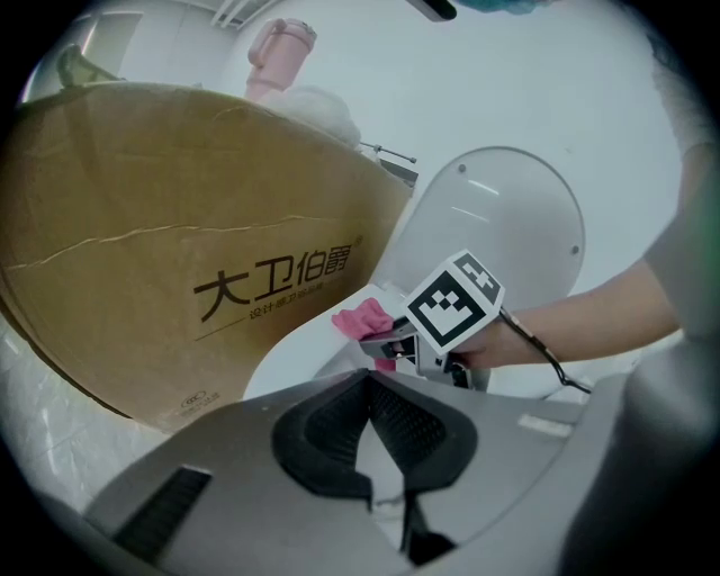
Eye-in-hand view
Question: Please verify whether the lens is less than 8cm from point (x=512, y=320). Return a boolean.
Answer: false

Question: Please verify whether the lens is less than 37cm from the cloth located at (x=361, y=320). Return a boolean.
Answer: true

Question: Please verify whether the lens is less than 110cm from point (x=381, y=244). Return a boolean.
Answer: true

Question: Please verify whether the lens is less than 4cm from point (x=349, y=396). Return a boolean.
Answer: false

